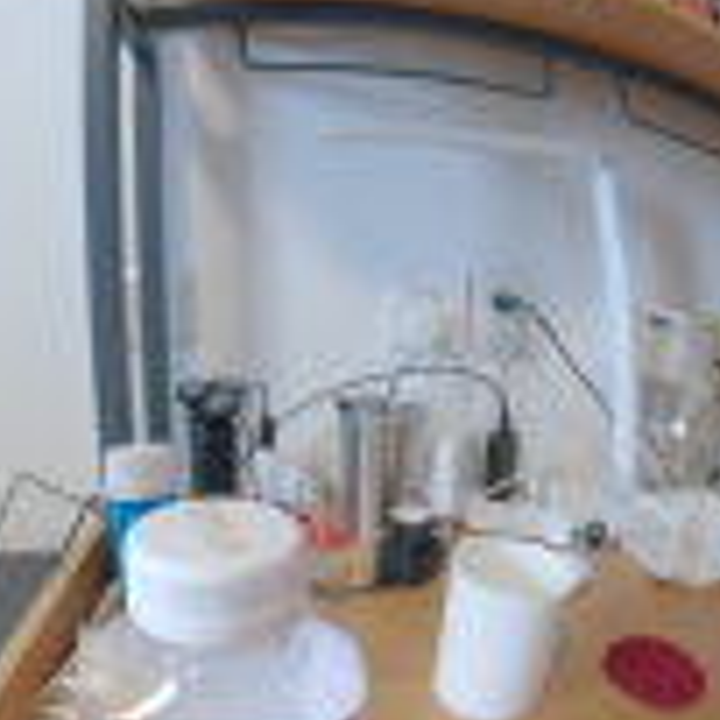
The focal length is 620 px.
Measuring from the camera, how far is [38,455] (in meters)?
0.642

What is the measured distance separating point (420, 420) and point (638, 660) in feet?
0.895

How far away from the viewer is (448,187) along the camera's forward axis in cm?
65.3

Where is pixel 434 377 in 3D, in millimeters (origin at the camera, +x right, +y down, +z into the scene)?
(80, 16, 664)

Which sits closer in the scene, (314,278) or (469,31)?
(469,31)

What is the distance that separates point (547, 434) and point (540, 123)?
36.2cm

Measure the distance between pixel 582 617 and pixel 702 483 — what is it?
273 millimetres

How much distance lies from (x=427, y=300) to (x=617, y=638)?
0.384 metres

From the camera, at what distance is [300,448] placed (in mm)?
645

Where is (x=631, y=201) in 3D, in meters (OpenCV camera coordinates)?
(0.338, -0.210, 0.681)

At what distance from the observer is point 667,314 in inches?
25.61

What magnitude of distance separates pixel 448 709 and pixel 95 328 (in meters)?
0.355

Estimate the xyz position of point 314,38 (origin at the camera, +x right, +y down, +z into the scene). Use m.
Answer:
(-0.025, -0.362, 0.617)

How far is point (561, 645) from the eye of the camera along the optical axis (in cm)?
39.6

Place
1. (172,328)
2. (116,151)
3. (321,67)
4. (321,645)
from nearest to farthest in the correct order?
(321,645) < (116,151) < (321,67) < (172,328)

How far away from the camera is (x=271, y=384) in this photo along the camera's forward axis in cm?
65.9

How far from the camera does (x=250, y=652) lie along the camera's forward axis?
11.1 cm

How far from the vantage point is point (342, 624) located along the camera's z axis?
408 millimetres

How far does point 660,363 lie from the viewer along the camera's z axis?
2.159ft

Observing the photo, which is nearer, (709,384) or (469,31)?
(469,31)

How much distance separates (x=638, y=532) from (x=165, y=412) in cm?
49.9

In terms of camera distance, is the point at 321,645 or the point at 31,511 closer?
the point at 321,645

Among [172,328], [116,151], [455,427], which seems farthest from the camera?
[172,328]
